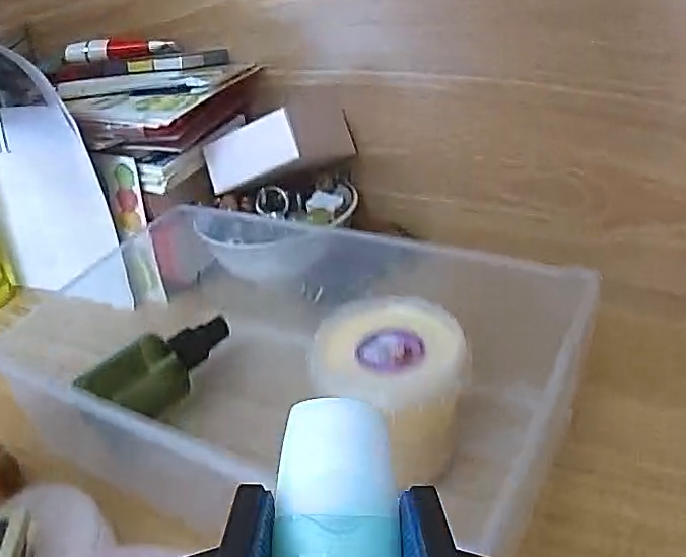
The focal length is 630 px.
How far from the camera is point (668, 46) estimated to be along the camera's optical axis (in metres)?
0.308

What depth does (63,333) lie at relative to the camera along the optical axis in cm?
31.8

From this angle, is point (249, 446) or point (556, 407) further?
point (249, 446)

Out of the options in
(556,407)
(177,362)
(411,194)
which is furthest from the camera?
(411,194)

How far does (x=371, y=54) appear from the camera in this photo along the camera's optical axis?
39.4 cm

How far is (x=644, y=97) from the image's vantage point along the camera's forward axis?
0.329 meters

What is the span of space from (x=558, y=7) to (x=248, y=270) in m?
0.249

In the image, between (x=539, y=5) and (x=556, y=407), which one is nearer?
(x=556, y=407)

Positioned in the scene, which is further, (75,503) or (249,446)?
(249,446)

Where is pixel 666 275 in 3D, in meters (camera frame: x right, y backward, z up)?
(0.213, -0.376, 0.007)

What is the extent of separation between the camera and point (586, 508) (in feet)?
0.834

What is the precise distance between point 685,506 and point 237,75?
37.6 centimetres

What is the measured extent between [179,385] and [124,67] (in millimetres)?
241

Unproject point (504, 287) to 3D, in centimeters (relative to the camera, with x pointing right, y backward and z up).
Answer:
(7.8, -29.6, -0.3)

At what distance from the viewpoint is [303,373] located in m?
0.352

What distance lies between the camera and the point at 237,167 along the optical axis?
0.393 meters

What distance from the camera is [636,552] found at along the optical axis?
23.0 cm

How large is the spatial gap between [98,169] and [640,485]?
1.228ft

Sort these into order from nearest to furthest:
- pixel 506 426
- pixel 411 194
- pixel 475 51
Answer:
pixel 506 426 → pixel 475 51 → pixel 411 194

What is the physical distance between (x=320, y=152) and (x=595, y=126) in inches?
6.75

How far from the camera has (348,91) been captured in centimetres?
41.6

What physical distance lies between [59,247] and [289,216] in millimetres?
181

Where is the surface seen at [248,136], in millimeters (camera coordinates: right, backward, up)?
(-59, -383, 90)
